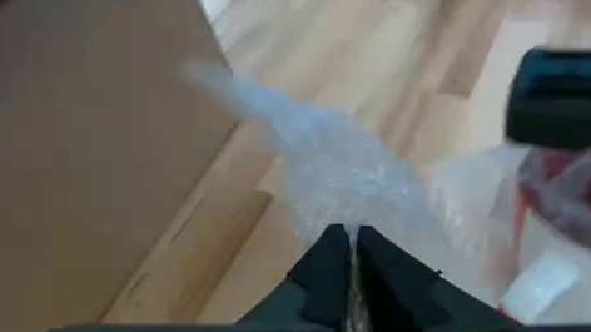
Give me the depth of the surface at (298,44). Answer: 446 mm
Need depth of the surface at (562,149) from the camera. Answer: 150 mm
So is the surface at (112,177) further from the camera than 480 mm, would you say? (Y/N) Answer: N
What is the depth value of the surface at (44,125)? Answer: 221 mm
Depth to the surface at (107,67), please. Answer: 244 mm
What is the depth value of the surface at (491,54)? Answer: 382 mm
